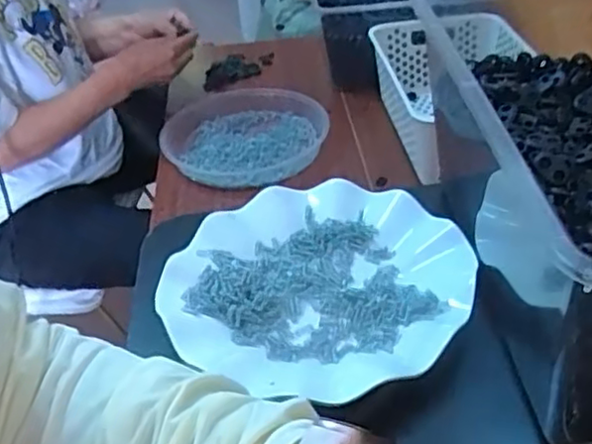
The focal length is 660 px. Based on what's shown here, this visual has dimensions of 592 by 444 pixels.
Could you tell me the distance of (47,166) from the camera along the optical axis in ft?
3.492

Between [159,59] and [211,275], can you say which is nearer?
[211,275]

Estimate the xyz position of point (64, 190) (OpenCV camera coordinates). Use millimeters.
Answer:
(-360, -49, 1072)

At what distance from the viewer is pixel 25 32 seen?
3.224 ft

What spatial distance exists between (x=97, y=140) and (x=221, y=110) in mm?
230

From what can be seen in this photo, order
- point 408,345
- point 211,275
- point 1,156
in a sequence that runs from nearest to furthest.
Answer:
point 408,345 → point 211,275 → point 1,156

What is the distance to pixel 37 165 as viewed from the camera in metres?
1.057

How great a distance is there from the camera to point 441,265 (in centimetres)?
40.5

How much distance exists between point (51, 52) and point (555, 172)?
0.882 meters

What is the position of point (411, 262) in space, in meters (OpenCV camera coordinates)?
(0.075, 0.026, 0.422)

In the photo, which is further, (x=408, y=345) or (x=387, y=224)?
(x=387, y=224)

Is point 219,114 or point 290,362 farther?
point 219,114

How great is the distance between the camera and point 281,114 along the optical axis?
104.2 centimetres

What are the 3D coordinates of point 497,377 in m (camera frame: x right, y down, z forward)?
(0.114, 0.088, 0.362)

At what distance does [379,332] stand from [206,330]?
0.100m

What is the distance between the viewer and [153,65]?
3.419 ft

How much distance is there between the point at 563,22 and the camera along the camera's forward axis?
1.004 metres

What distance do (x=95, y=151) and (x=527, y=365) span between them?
3.032ft

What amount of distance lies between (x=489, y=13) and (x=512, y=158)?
80.9cm

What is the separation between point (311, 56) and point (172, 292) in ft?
2.875

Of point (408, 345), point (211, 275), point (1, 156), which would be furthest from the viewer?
point (1, 156)

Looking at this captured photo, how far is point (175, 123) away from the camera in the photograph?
1079mm

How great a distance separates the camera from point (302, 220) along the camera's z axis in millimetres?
462
